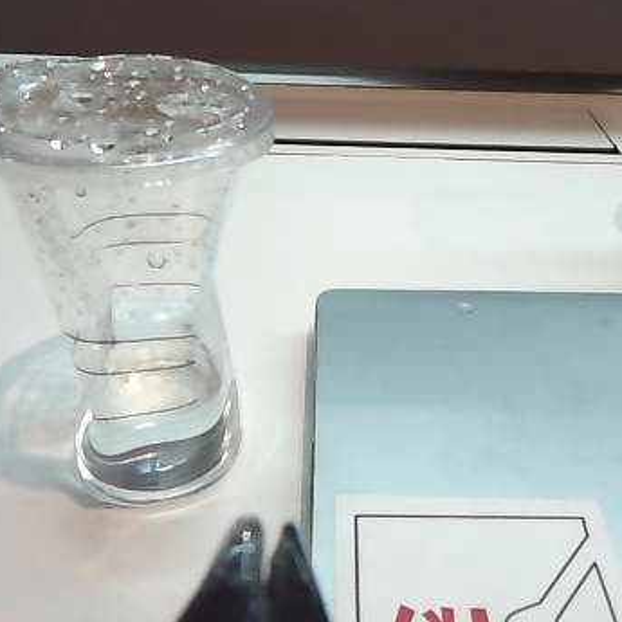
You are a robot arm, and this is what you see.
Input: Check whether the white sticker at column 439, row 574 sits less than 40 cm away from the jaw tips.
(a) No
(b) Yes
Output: b
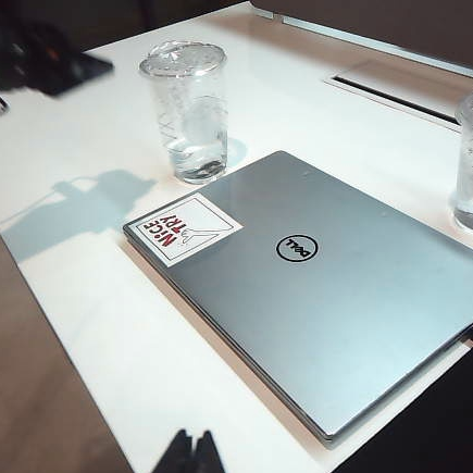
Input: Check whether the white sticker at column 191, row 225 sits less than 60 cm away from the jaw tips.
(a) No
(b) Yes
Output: b
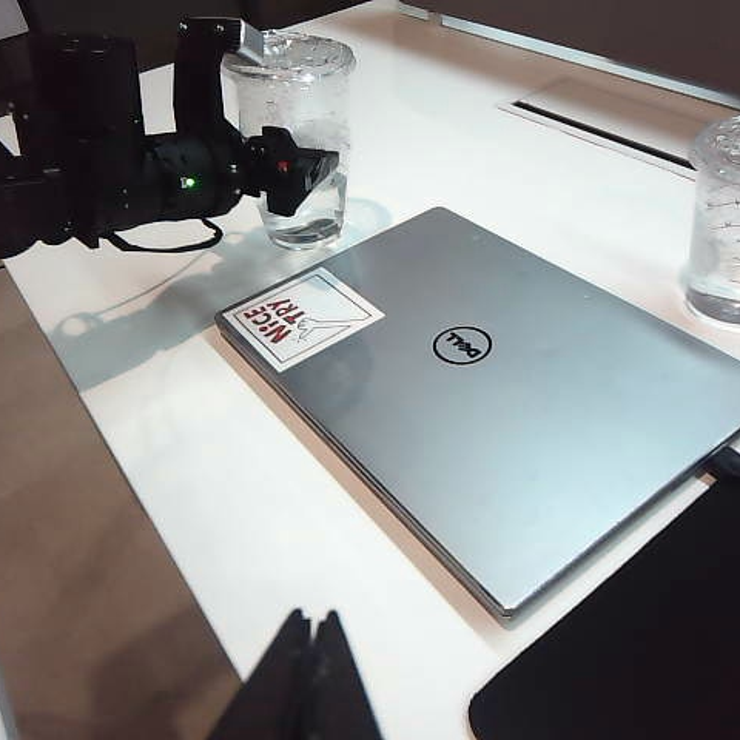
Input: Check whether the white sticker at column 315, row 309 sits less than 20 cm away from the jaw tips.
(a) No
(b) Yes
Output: a
